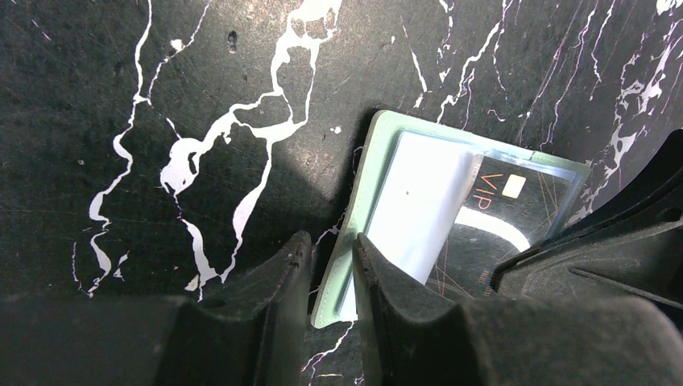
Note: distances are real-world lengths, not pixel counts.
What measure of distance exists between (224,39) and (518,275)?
0.173 metres

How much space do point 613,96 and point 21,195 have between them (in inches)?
10.90

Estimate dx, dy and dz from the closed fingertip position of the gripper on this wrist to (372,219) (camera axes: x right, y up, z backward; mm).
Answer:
(19, 7, -10)

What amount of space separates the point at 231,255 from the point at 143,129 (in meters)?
0.057

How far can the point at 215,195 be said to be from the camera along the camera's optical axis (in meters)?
0.126

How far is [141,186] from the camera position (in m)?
0.115

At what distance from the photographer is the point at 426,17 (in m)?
0.132

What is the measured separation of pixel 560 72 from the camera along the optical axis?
6.79 inches

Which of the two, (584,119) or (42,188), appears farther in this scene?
(584,119)

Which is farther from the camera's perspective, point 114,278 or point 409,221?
point 409,221

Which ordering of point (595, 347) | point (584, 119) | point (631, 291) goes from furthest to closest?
point (584, 119)
point (631, 291)
point (595, 347)

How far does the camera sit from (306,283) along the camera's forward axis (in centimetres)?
14.3

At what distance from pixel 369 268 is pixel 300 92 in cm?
6.6

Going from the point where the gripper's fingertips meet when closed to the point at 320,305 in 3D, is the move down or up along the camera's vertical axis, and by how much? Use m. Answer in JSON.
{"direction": "down", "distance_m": 0.035}

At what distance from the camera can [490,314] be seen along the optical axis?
0.033 meters

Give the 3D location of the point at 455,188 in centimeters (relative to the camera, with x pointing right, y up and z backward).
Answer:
(5.9, 0.4, -17.1)

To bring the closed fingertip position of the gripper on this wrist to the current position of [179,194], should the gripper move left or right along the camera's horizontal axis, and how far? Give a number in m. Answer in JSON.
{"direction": "left", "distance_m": 0.052}

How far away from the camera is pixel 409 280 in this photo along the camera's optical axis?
0.092m

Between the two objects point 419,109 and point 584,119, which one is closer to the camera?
point 419,109

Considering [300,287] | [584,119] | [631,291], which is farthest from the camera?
[584,119]

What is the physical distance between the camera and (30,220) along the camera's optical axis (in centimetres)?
10.6

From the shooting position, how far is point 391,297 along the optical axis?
7.7 centimetres

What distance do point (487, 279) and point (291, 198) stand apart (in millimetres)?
136

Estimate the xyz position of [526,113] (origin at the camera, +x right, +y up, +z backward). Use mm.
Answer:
(97, 42, -175)

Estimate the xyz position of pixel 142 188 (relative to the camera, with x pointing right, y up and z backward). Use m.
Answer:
(-0.064, 0.003, -0.115)

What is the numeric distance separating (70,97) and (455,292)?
194 millimetres

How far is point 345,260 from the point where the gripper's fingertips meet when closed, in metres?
0.020
